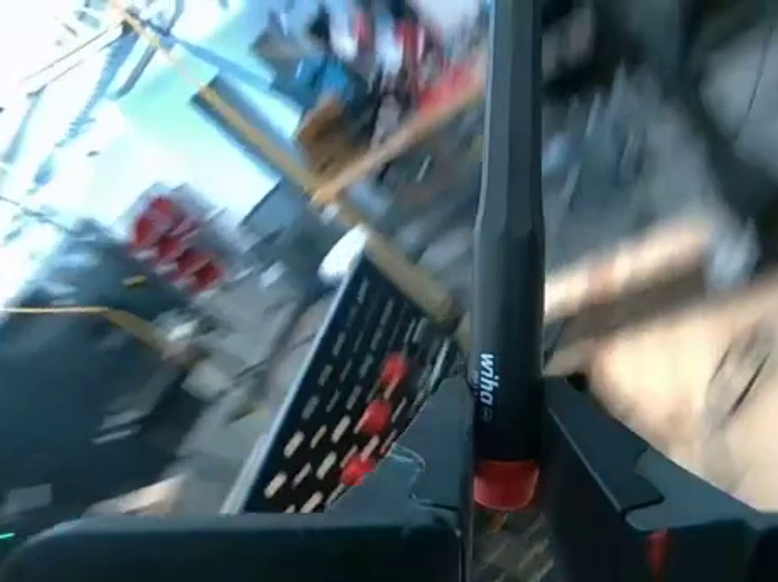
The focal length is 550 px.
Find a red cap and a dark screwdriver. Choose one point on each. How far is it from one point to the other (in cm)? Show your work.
Red cap: pixel (505, 479), depth ≈ 9.6 cm
Dark screwdriver: pixel (510, 230), depth ≈ 9.8 cm
Gap across the image ≈ 4.4 cm
Depth gap = 9.8 - 9.6 = 0.2 cm
Straight-line distance = √(gap across the image² + depth gap²) = √(4.4² + 0.2²) = 4.4 cm
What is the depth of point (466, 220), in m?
2.953
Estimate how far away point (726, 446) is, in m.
0.587
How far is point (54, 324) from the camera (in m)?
2.245
